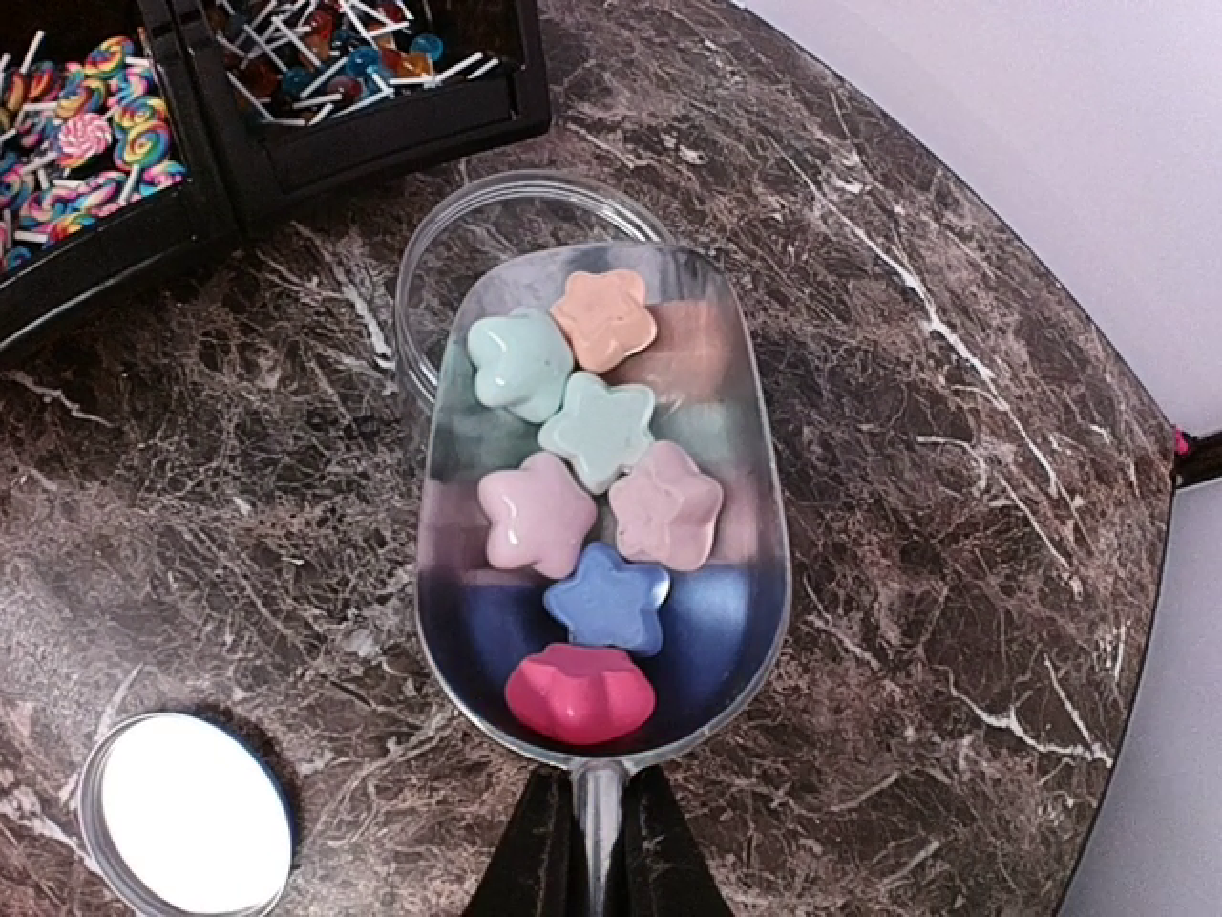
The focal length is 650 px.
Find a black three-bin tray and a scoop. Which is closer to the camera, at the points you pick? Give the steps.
Black three-bin tray: at (252, 167), depth ≈ 17.3 cm
Scoop: at (482, 616), depth ≈ 10.9 cm
Depths: 10.9 < 17.3
Closer: scoop
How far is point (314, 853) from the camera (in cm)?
19.7
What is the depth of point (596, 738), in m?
0.094
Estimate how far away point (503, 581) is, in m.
0.115
